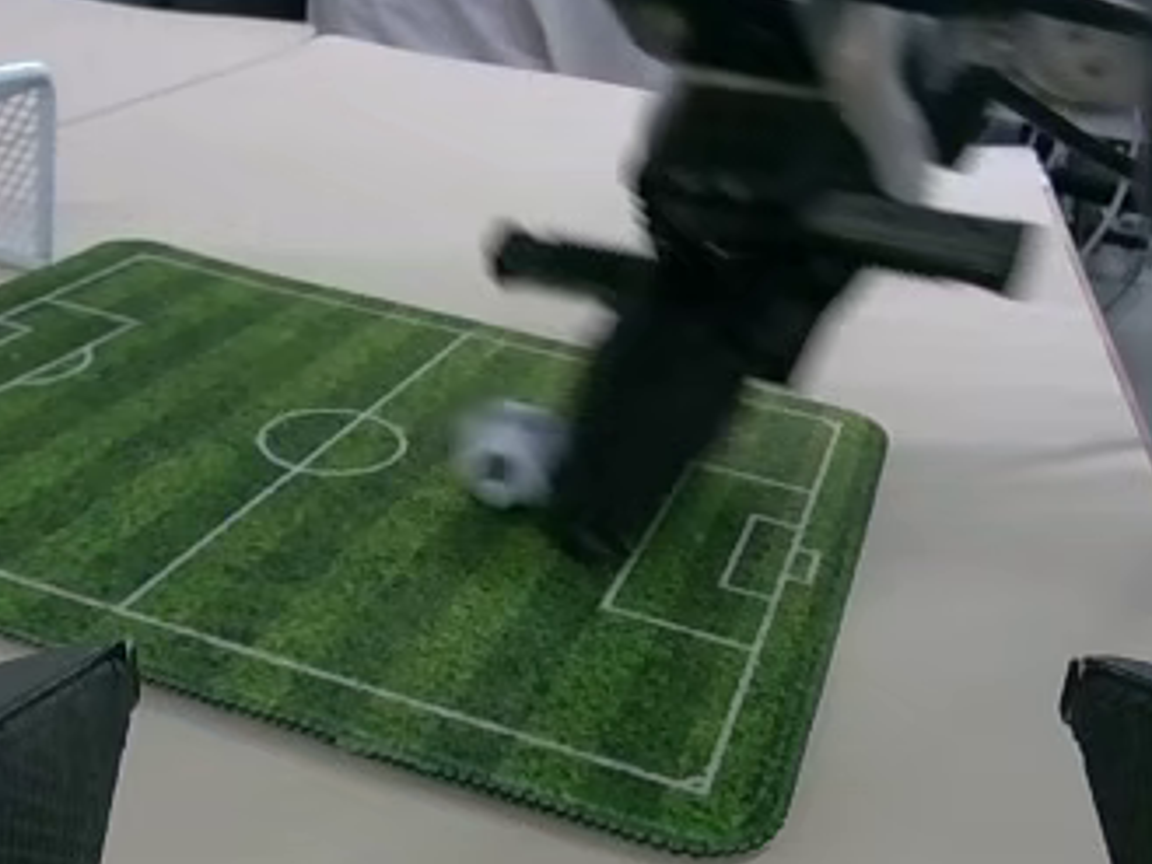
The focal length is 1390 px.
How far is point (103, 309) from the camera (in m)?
0.37
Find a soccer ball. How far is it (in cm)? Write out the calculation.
Position in the image: (509, 438)
Edge pixels: (456, 456), (561, 456)
Size in pixels = 561 - 456 = 105 px
True size ~ 2.2 cm
Distance from the camera = focal length * true size / size in pixels = 1390 * 2.2 / 105 = 29.1 cm
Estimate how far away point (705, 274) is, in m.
0.29
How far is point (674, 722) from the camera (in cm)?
23.3
